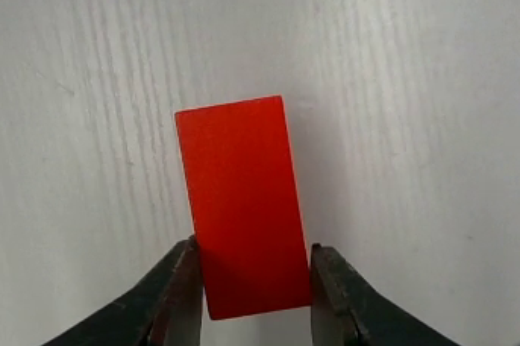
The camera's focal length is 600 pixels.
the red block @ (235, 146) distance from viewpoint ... 145 mm.
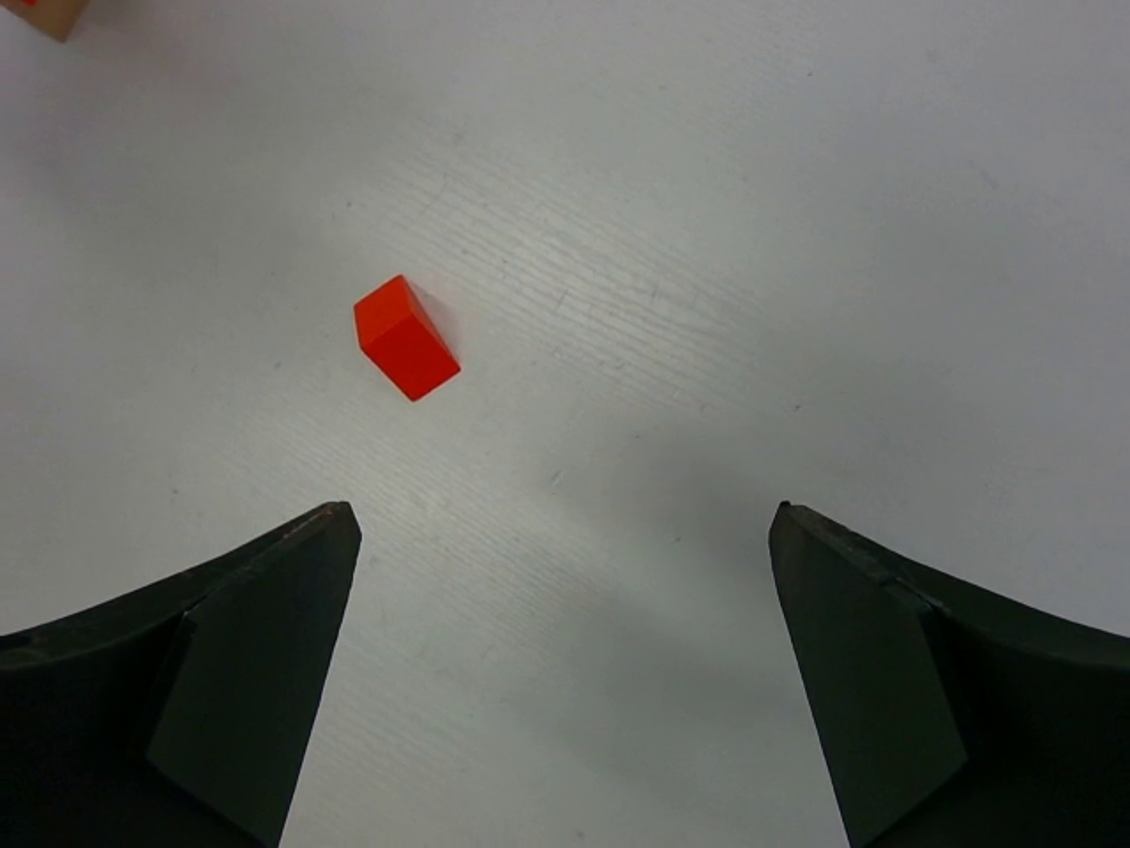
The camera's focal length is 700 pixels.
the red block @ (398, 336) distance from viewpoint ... 267 mm.
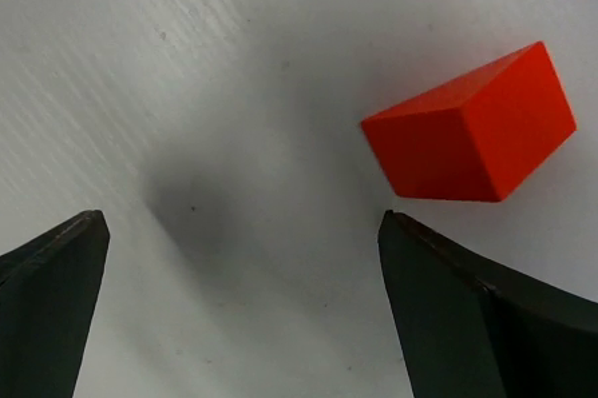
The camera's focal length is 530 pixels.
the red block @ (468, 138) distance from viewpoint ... 114 mm.
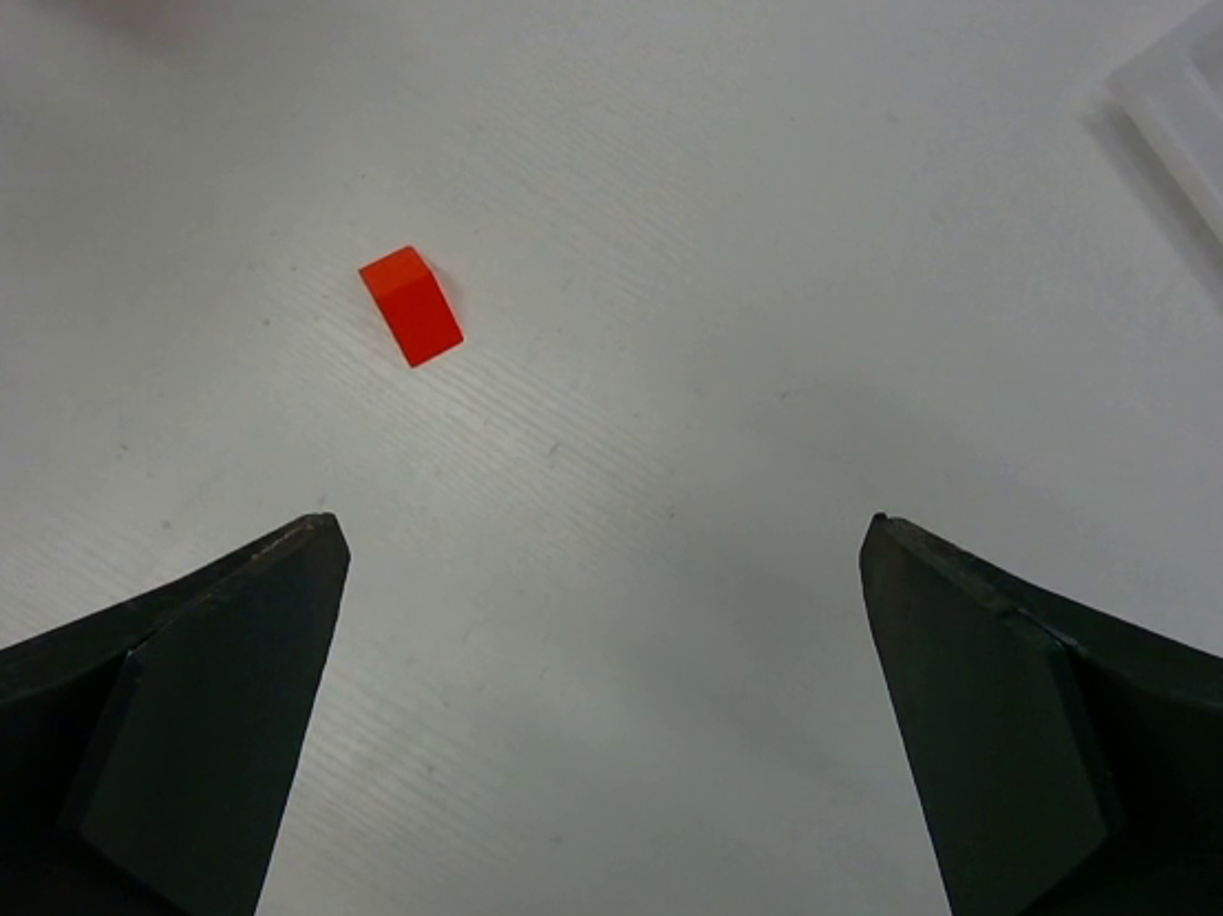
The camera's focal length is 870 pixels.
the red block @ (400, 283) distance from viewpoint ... 338 mm.
